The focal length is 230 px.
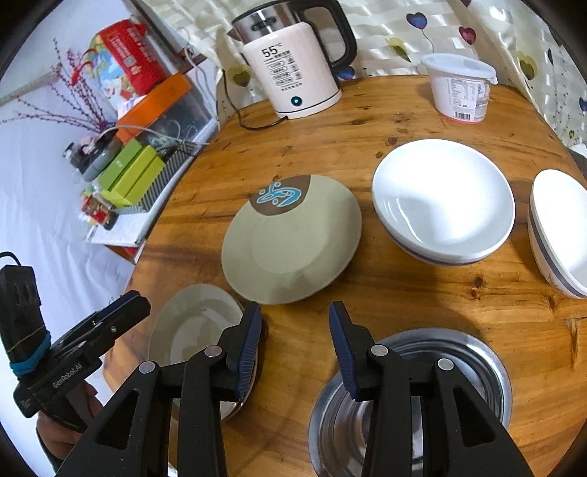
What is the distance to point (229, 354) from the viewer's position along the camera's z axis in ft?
0.250

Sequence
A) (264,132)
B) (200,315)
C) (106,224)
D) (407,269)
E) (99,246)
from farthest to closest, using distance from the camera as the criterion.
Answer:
(99,246) > (106,224) > (264,132) > (200,315) > (407,269)

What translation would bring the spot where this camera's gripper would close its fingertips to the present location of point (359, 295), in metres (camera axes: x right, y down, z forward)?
(0.054, 0.002, 0.051)

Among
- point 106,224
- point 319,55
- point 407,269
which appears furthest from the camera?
point 106,224

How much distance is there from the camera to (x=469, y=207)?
141 mm

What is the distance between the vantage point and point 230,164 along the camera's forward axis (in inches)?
15.05

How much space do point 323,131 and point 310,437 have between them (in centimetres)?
37.6

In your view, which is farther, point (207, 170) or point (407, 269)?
point (207, 170)

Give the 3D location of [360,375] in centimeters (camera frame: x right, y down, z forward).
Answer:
(2.4, 4.5, 6.9)

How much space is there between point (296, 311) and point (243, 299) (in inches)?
2.44

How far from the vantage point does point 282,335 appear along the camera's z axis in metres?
0.189

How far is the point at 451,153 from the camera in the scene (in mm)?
140

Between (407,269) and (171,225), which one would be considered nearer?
(407,269)

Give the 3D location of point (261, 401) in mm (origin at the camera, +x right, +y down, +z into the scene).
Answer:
(-27, 134, 164)

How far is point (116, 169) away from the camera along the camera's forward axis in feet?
1.362

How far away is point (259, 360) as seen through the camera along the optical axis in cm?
18.5

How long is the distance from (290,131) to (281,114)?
7.0cm

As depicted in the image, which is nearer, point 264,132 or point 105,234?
point 264,132

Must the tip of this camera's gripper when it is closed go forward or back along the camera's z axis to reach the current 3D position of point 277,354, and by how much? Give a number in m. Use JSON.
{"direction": "forward", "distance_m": 0.053}

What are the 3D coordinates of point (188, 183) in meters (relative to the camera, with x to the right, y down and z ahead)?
(-0.219, -0.137, 0.423)

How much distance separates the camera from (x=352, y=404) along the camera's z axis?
0.392 ft

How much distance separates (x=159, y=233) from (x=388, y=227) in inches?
15.69

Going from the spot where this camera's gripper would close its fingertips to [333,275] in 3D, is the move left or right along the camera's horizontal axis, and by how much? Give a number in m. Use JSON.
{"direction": "right", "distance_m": 0.031}

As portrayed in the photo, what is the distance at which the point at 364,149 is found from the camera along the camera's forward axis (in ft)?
0.871

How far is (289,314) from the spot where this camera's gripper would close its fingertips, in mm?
72

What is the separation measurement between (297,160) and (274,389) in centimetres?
28.2

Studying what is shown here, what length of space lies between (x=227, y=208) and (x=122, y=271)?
40.95 inches
